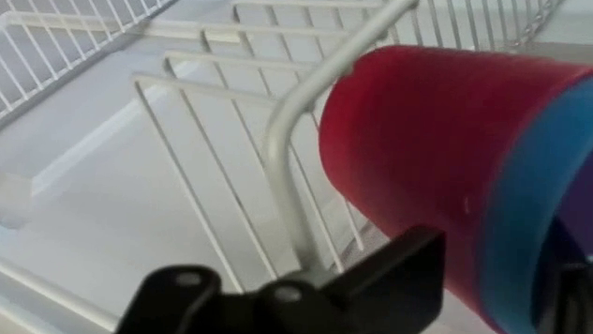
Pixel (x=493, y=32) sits 35.7 centimeters from the camera.
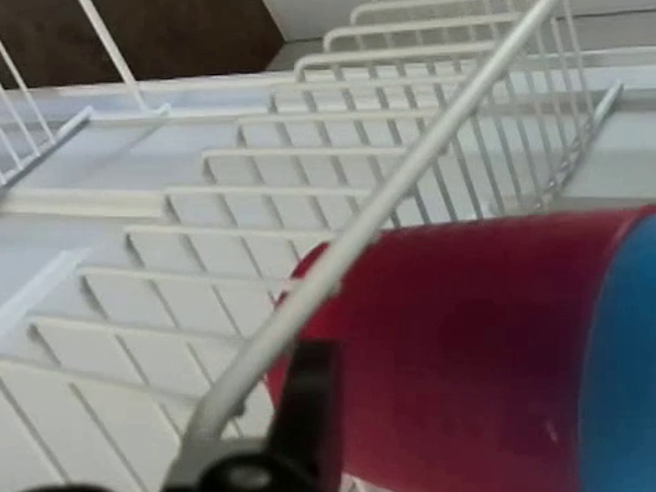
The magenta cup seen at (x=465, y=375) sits 19.4 centimeters from the camera.
